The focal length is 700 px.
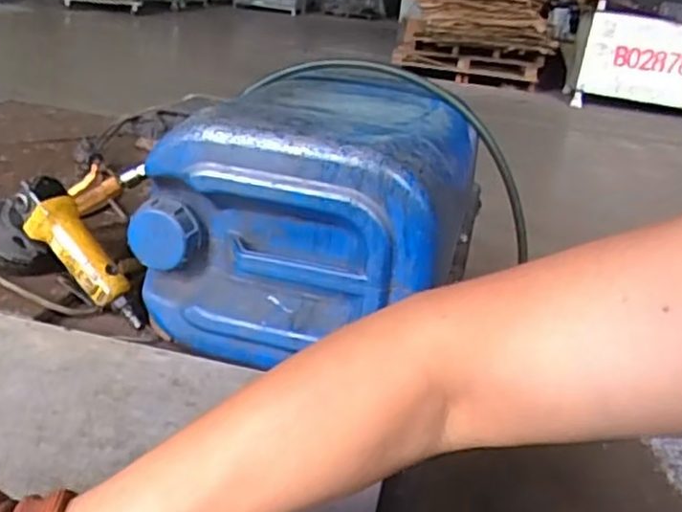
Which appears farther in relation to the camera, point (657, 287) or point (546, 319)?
point (546, 319)

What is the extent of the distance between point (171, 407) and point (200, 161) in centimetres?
21.0

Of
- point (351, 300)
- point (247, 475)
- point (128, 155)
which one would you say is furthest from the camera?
point (128, 155)

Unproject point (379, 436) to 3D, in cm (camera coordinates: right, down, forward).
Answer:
(1.7, 8.2, 32.8)

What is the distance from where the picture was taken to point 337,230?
63.3 cm

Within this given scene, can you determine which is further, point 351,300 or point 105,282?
point 105,282

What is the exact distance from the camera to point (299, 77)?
863mm

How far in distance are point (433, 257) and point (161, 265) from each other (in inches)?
9.89

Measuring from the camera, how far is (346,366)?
333 millimetres

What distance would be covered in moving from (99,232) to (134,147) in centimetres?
45.6

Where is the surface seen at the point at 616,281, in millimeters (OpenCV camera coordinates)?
(105, 9, 279)

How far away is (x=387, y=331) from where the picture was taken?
13.25 inches

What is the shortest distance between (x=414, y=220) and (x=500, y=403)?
30.1 cm

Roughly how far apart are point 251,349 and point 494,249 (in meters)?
0.329

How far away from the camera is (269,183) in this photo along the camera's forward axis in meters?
0.598

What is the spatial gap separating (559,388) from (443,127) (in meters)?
0.499

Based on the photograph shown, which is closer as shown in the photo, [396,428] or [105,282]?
[396,428]

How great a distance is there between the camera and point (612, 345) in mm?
273

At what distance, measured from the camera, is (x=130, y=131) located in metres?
1.389

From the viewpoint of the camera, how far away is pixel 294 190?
593 mm

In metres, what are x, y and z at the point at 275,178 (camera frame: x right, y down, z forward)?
(-0.056, -0.066, 0.596)

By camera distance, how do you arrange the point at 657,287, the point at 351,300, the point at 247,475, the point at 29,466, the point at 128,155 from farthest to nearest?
the point at 128,155, the point at 351,300, the point at 29,466, the point at 247,475, the point at 657,287

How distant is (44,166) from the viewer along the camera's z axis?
3.905ft
